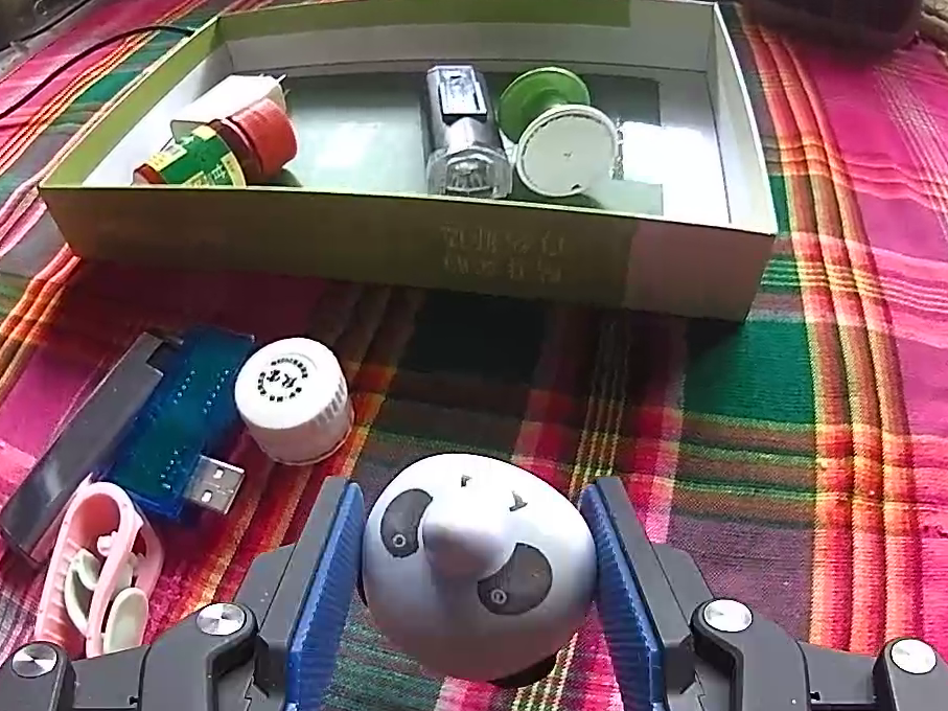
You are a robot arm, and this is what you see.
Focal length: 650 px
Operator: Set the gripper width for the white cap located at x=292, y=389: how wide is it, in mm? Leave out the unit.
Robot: 26
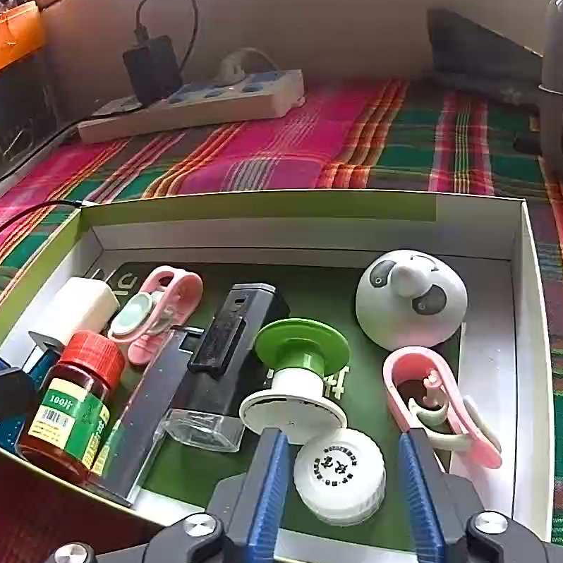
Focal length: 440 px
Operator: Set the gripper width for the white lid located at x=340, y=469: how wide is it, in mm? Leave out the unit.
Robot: 26
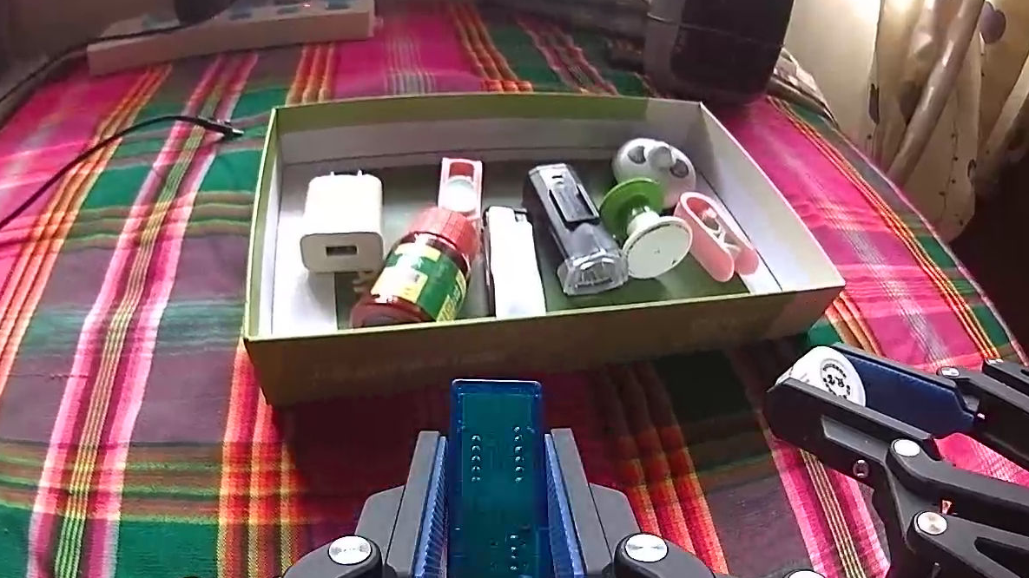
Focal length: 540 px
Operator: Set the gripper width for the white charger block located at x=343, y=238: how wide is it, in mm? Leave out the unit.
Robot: 30
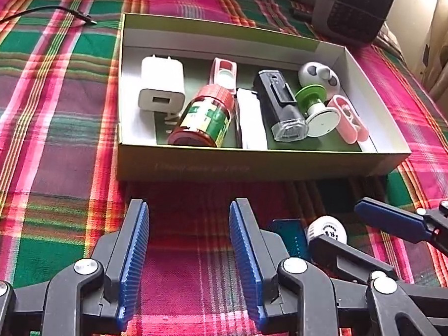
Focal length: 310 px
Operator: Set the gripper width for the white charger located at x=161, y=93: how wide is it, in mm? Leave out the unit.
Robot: 31
